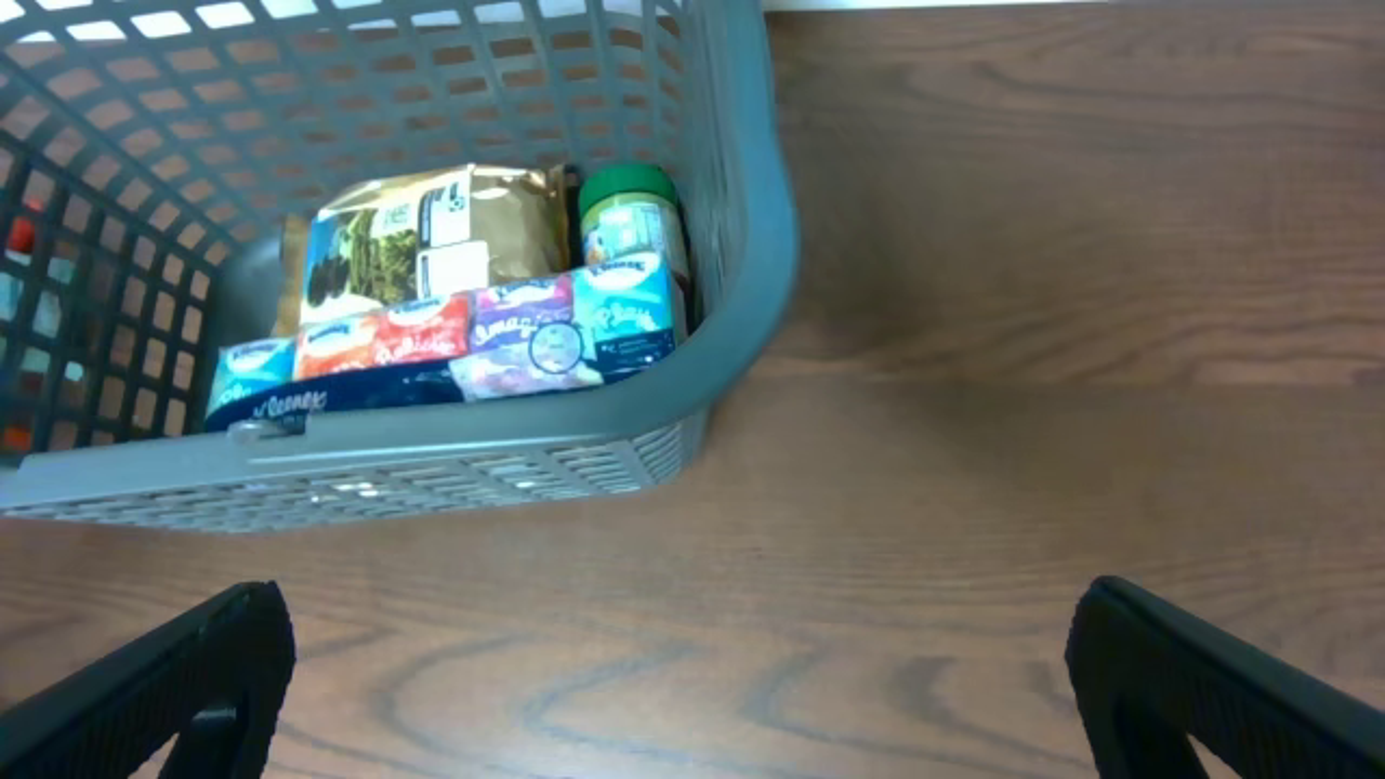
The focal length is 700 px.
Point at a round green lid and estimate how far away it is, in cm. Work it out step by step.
Location: (632, 176)
Edges: (581, 192), (668, 180)
Size in the image = sqrt((668 - 581)^2 + (192 - 180)^2) = 88 px
Real size ≈ 5.7 cm
Distance = focal length * real size / size in the image = 700 * 5.7 / 88 = 45.3 cm
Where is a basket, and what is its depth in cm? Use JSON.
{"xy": [200, 115], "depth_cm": 42.8}
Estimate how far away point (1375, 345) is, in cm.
46.8
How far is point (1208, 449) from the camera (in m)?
0.454
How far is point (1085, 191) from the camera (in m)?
0.528
